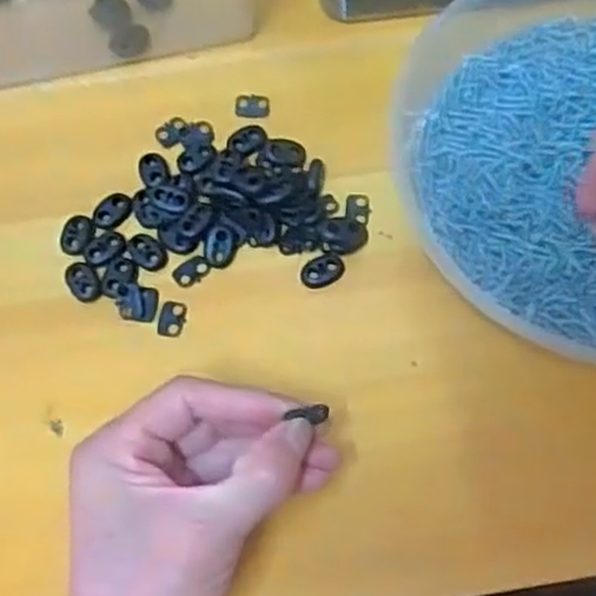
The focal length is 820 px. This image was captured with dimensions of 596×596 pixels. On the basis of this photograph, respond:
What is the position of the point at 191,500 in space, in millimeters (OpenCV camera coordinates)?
(-39, 74, 297)

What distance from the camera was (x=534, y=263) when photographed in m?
0.395

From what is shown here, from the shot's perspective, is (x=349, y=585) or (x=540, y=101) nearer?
(x=349, y=585)

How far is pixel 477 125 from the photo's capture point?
0.418 meters

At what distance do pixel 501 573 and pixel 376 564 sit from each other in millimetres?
56

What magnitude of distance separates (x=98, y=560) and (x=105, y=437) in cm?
4.5

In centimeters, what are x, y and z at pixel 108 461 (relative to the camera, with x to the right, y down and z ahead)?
(-7.0, 6.1, 30.6)

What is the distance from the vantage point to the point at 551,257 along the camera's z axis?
395 mm

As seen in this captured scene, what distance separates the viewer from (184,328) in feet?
1.336

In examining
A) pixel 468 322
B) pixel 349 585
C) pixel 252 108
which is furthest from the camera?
pixel 252 108

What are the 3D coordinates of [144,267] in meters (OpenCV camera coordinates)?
(-0.077, -0.015, 0.417)

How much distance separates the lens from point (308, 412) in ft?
1.072

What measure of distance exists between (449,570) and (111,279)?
214 millimetres

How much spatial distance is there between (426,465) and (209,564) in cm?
12.0

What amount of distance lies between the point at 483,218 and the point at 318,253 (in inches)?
3.30

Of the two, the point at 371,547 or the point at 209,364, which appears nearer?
the point at 371,547

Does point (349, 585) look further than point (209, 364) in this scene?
No

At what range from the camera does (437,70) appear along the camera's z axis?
43.1cm

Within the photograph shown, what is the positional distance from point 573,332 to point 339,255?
0.120m

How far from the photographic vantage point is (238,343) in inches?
15.96

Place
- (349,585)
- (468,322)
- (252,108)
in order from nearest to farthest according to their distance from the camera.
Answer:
(349,585)
(468,322)
(252,108)

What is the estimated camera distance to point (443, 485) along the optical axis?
1.205 feet

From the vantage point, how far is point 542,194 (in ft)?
1.317
